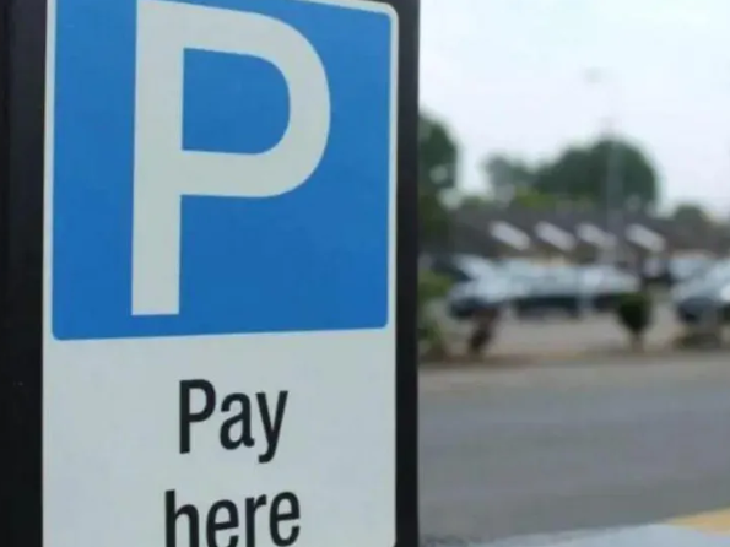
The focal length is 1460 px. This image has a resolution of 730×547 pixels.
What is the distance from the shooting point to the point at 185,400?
1477mm

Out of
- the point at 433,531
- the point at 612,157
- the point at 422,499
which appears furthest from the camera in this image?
the point at 612,157

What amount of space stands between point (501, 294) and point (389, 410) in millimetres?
33457

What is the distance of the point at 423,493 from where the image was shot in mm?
8861

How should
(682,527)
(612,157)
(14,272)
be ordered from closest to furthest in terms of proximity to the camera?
(14,272)
(682,527)
(612,157)

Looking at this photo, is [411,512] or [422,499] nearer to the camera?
[411,512]

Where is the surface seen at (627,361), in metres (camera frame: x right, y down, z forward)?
(3.84, 1.28, 21.40)

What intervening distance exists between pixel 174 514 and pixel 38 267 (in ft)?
0.98

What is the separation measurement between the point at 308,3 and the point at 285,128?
139 millimetres

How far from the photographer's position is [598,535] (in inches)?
106

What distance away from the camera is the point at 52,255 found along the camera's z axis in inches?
54.1

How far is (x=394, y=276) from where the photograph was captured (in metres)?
1.65

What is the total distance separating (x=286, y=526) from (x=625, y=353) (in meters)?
21.7

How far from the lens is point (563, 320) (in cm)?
3508

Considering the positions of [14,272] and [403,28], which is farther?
[403,28]

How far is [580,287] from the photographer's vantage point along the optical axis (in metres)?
36.5

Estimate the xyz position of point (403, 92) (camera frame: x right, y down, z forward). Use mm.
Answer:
(43, -205, 1657)

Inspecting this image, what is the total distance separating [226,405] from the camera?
1514mm

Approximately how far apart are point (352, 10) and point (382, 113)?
0.12 metres

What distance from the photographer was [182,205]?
1454 millimetres

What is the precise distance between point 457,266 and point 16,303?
43127mm

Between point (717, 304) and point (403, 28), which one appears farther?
point (717, 304)

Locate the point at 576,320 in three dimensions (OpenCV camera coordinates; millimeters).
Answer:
(5041, 1129, 34958)
